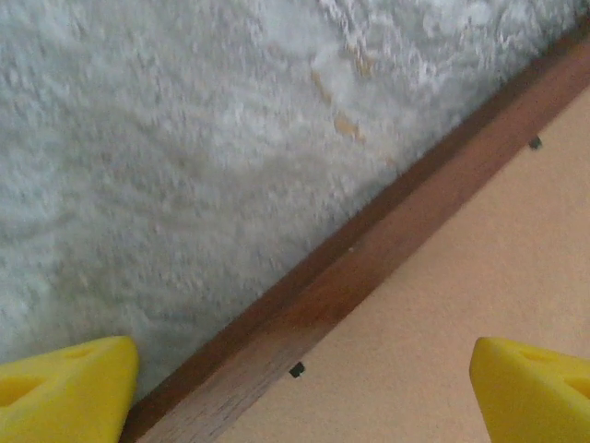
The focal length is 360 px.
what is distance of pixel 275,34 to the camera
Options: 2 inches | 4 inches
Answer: 4 inches
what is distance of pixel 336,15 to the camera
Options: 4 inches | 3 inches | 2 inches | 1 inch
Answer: 4 inches
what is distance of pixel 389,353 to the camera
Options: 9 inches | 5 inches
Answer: 5 inches
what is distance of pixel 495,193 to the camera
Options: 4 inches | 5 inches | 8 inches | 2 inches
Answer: 5 inches
